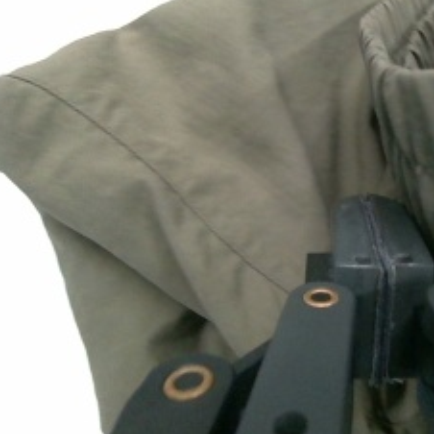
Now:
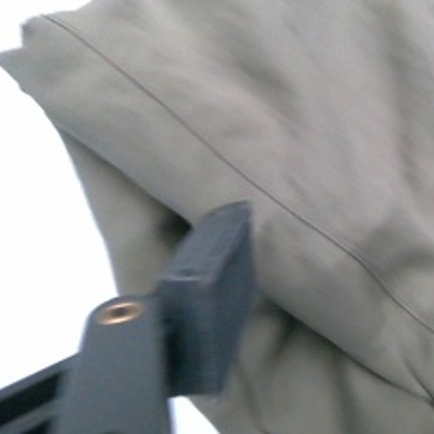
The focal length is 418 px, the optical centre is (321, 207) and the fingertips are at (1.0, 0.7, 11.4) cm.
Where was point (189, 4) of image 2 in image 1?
[169, 50]
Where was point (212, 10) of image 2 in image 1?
[194, 58]
